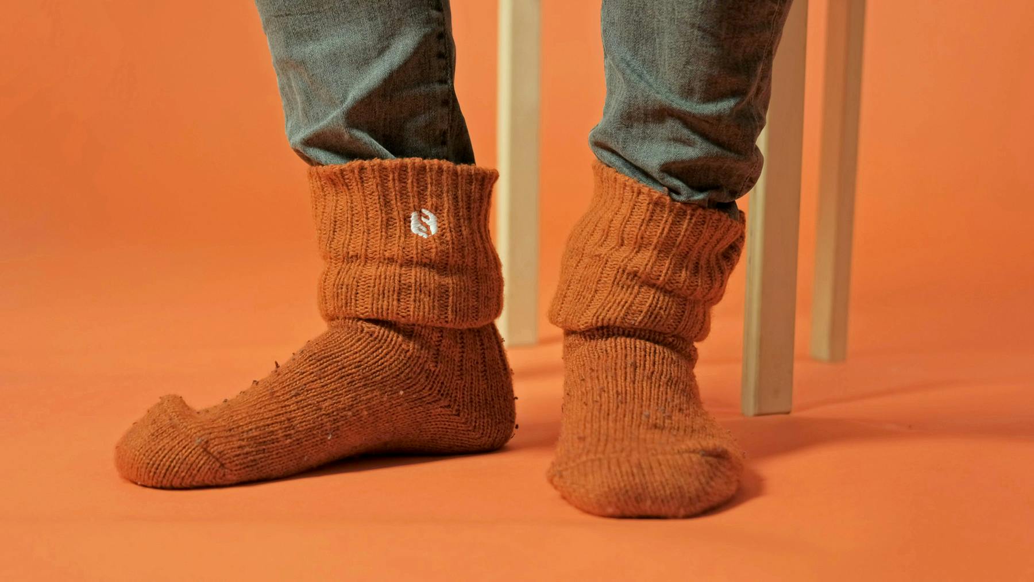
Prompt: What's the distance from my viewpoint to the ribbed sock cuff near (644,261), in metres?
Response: 1.144 metres

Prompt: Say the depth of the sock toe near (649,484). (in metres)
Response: 1.027 metres

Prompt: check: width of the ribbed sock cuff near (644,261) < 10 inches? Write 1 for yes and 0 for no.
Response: 1

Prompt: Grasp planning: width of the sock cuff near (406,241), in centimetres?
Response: 11.7 centimetres

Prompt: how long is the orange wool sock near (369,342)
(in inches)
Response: 12.5 inches

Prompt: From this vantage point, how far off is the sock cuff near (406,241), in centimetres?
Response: 114.6 centimetres

